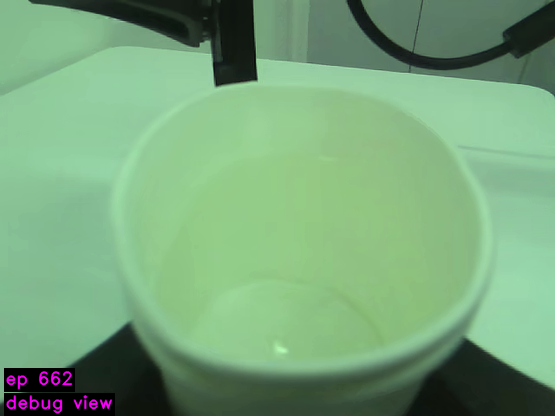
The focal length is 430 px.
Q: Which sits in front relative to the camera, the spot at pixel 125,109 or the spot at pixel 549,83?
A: the spot at pixel 125,109
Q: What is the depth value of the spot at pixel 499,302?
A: 22.7 centimetres
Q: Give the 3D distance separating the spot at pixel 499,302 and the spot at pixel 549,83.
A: 81.4 centimetres
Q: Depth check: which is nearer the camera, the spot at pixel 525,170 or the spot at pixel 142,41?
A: the spot at pixel 525,170
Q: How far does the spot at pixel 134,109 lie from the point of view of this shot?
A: 43.7 centimetres
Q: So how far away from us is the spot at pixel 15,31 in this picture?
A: 47.8 centimetres
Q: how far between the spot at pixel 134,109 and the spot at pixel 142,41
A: 29.3 centimetres
